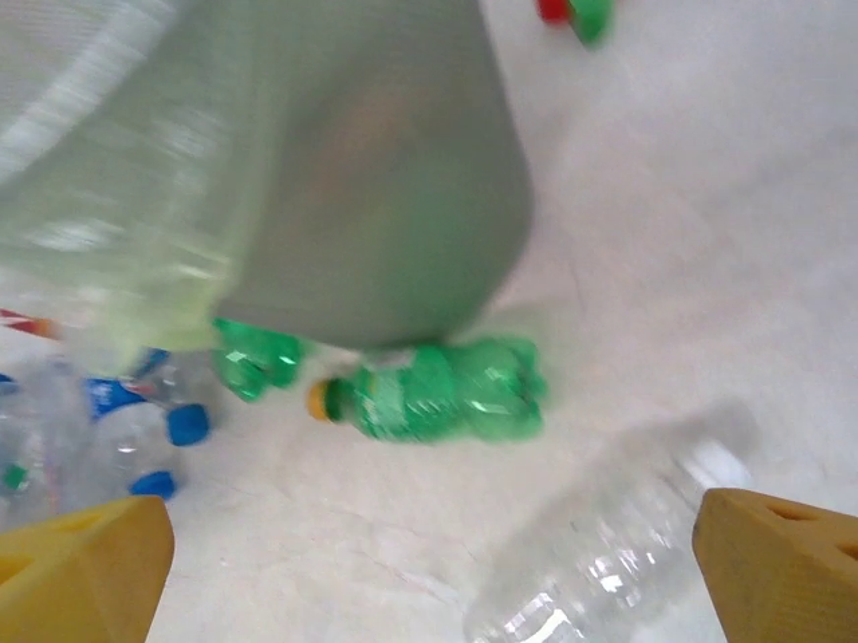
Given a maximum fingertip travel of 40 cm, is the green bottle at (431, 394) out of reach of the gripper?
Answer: No.
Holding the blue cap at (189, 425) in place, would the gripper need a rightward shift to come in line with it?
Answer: No.
